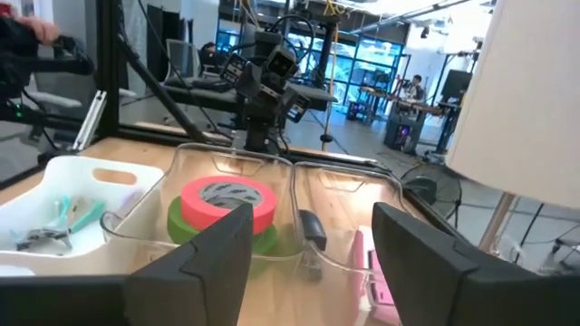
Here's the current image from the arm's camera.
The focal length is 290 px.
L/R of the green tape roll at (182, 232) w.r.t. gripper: left
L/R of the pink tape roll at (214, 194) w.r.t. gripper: left
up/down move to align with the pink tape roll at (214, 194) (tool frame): down 12.2 cm
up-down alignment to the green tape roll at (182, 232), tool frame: down 13.2 cm
